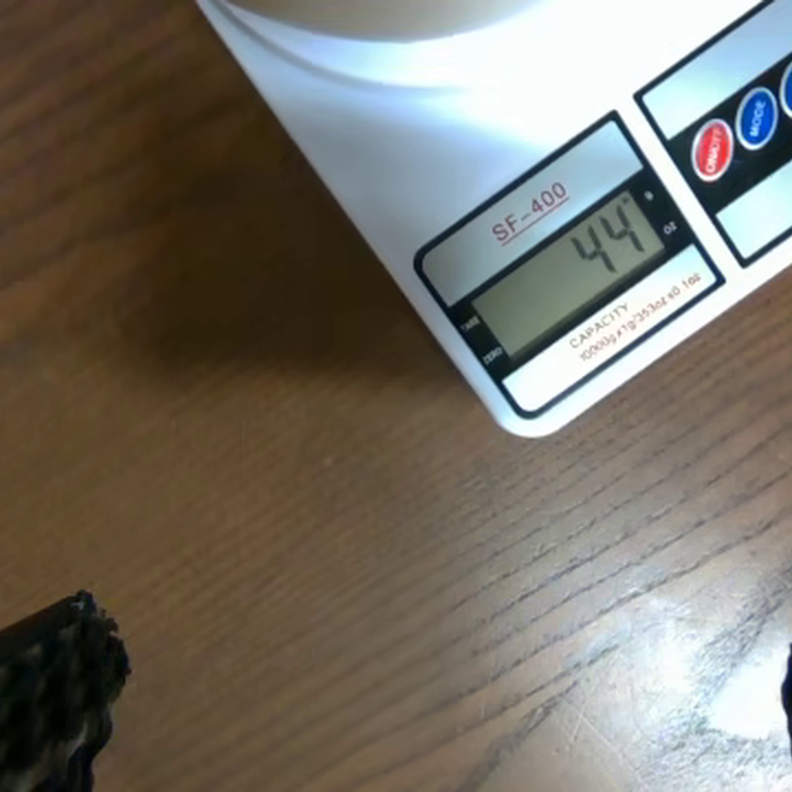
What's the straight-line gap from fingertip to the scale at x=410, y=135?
roughly 5.4 inches
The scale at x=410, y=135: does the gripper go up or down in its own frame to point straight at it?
up
